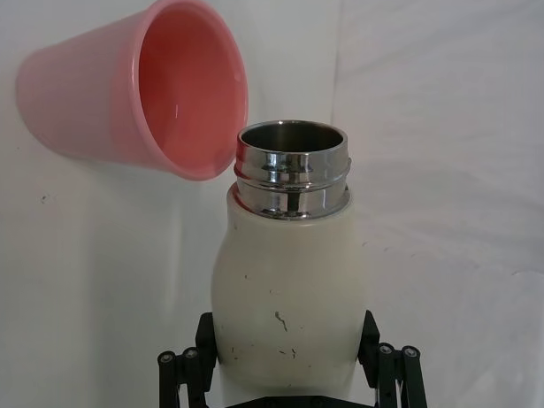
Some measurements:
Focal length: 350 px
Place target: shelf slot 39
1. How much more distant from the viewpoint is point x=533, y=238 than the thermos located at x=286, y=301 in mm? Write numbers in words.
two hundred eighty-three millimetres
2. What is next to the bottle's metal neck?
A pink cup is next to the bottle's metal neck.
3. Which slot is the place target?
The place target is shelf slot 39.
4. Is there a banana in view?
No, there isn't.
5. Any idea how far the point located at x=136, y=88 is from the thermos located at x=286, y=301 in mm? Write numbers in words.
eighty-seven millimetres
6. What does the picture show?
A black gripper is around a cream-white bottle with an open metal neck, and a pink cup lies on its side on a white surface.
7. what depth is point x=486, y=138 at
Answer in mm. Write numbers in words.
four hundred thirty-five millimetres
8. As seen in the photo, which lies farther from the camera: point x=255, y=355 or the point located at x=136, y=88?
point x=255, y=355
